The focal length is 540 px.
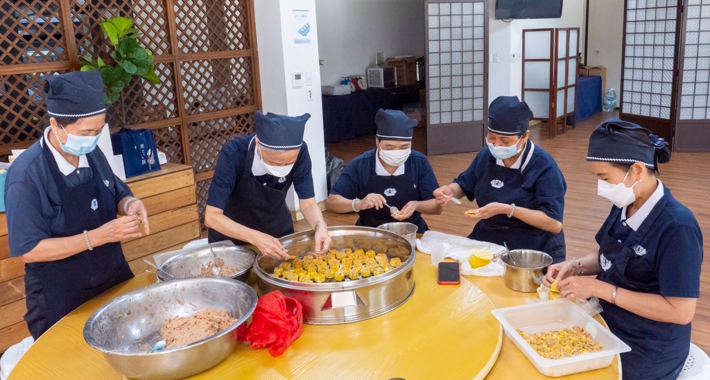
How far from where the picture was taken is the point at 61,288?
205cm

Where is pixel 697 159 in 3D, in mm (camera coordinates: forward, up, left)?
(6867, 382, -4330)

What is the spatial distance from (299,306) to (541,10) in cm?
747

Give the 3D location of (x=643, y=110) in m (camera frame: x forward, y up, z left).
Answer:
(7.86, 1.15, -4.18)

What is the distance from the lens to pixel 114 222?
1.91 m

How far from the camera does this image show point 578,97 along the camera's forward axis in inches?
392

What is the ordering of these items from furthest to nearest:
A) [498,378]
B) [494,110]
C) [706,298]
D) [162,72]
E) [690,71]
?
[690,71] → [162,72] → [706,298] → [494,110] → [498,378]

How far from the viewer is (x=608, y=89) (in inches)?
446

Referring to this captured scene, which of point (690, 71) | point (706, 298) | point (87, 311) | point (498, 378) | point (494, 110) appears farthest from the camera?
point (690, 71)

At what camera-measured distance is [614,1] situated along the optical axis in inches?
428

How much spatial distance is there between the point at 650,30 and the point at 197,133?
6.42 m

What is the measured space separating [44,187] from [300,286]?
992 mm

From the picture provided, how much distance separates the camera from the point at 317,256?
2.19 meters

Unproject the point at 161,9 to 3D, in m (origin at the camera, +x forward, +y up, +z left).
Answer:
(4.41, 1.47, 1.57)

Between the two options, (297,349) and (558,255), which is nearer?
(297,349)

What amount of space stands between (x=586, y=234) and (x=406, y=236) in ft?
9.11

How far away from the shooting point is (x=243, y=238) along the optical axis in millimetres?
2172

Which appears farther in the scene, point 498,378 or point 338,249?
point 338,249

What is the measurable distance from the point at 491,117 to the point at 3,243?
281cm

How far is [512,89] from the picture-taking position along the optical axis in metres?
8.49

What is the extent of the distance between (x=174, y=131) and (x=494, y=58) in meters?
5.38

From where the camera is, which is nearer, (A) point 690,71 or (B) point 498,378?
(B) point 498,378

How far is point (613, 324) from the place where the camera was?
1.95m
